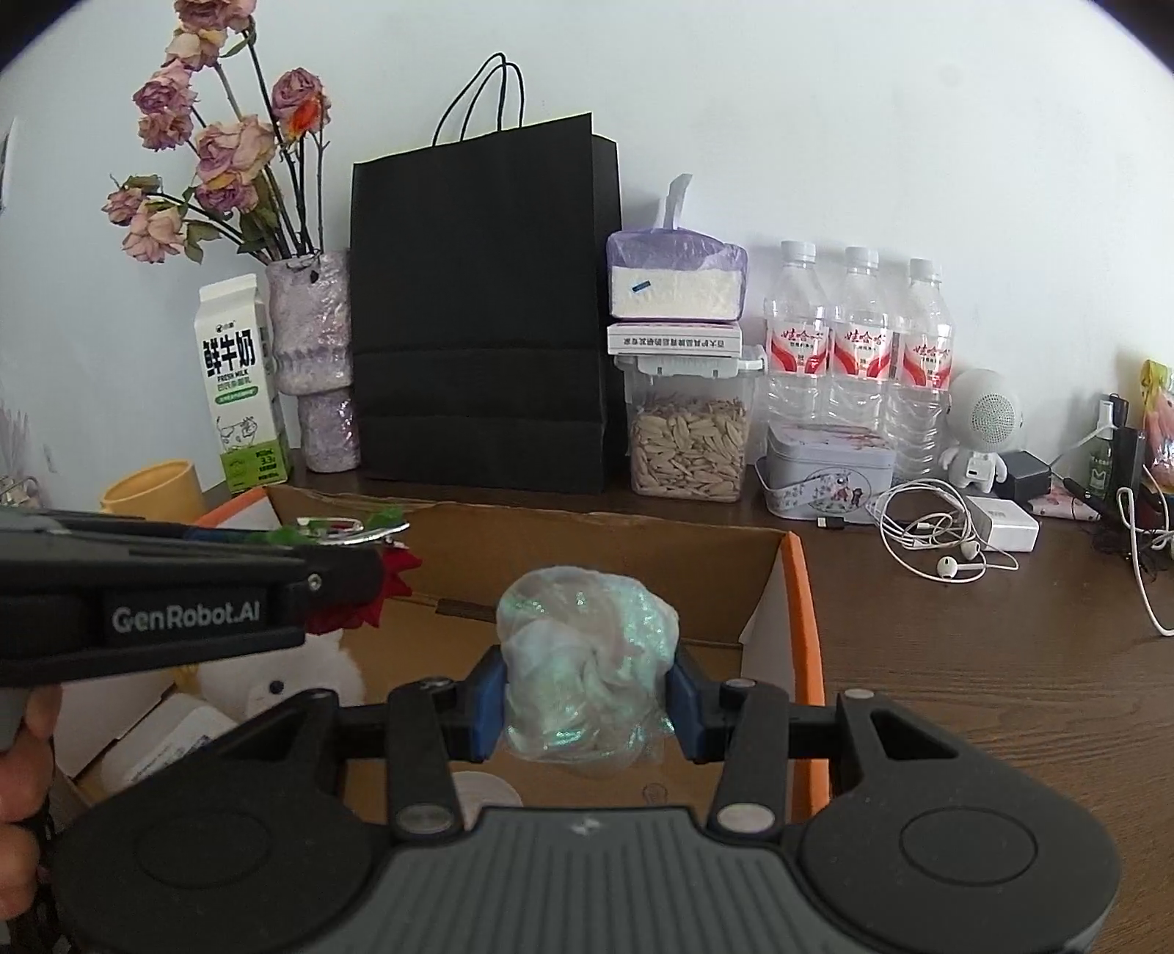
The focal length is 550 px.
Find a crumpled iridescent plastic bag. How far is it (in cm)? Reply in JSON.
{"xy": [588, 661], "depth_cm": 12.2}
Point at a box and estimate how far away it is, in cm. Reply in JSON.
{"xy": [800, 624], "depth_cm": 17.8}
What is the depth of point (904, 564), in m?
0.342
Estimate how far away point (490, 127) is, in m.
0.446
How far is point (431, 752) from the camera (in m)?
0.071
